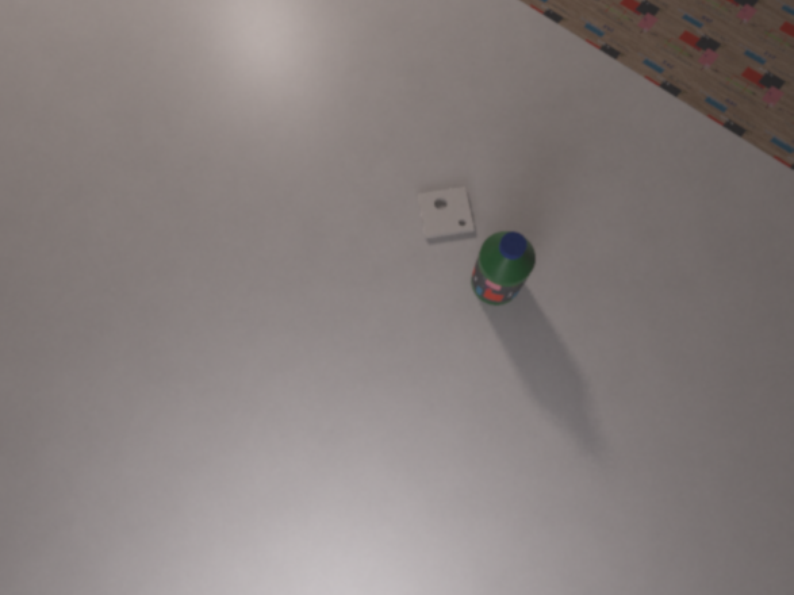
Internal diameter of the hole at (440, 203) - 19 mm
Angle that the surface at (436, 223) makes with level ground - 0 degrees
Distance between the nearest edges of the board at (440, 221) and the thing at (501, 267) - 46 mm
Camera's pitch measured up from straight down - 16 degrees
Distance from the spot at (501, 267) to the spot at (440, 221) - 166 mm
